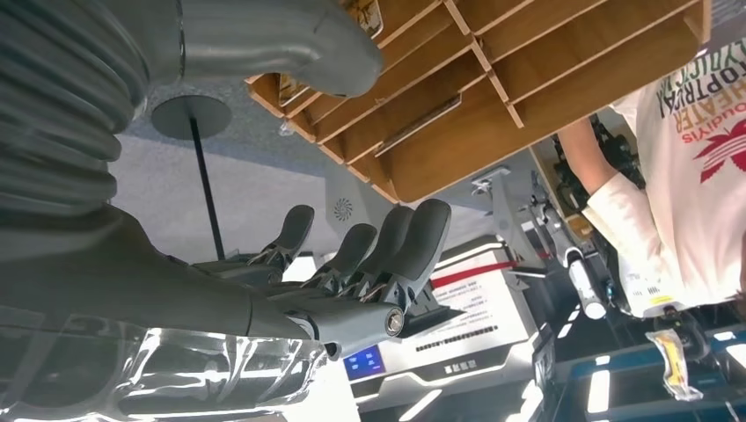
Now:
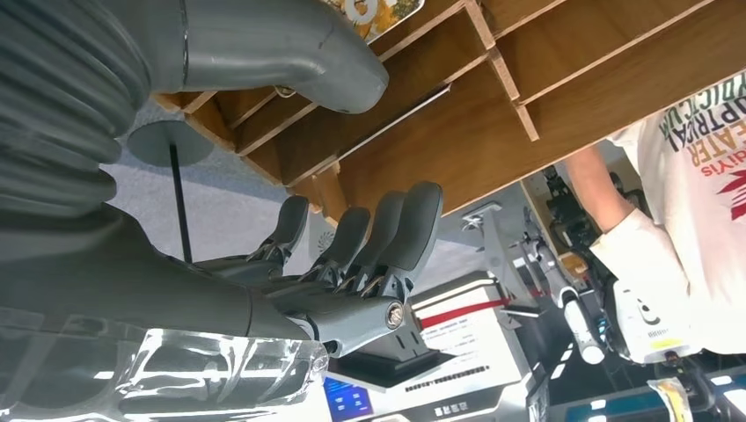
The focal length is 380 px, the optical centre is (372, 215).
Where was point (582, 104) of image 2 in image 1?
[555, 101]
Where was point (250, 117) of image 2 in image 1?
[325, 117]
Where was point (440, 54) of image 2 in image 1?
[454, 72]
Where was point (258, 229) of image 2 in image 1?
[273, 198]
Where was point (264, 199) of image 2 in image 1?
[279, 168]
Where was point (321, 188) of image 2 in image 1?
[368, 164]
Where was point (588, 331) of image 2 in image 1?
[592, 288]
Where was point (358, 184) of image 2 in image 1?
[392, 159]
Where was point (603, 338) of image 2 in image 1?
[608, 296]
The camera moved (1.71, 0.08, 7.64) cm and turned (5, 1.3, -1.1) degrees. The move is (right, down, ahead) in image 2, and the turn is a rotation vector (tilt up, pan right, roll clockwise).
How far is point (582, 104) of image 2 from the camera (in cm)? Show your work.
Same point in image 1: (555, 101)
Lens distortion: small
With the camera's turn undone = (555, 101) rotated by (-5, -1.3, 1.1) degrees = (542, 141)
Disparity in x = 542 − 582 = -40 px
Pixels from centre = 542 − 372 = 170 px
Depth = (focal length × move right − pixels from centre × move ahead) / disparity = (380 × 1.71 − 170 × 7.64) / (-40) = (649.8 − 1298.8) / (-40) = -649 / (-40) = 16.2 cm
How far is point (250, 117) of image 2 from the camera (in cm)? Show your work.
Same point in image 1: (325, 117)
Lens distortion: small
With the camera's turn undone = (325, 117) rotated by (-5, -1.3, 1.1) degrees = (319, 150)
Disparity in x = 319 − 250 = 69 px
Pixels from centre = 319 − 372 = -53 px
Depth = (focal length × move right − pixels from centre × move ahead) / disparity = (380 × 1.71 − (-53) × 7.64) / 69 = (649.8 − (-404.92)) / 69 = 1054.72 / 69 = 15.3 cm
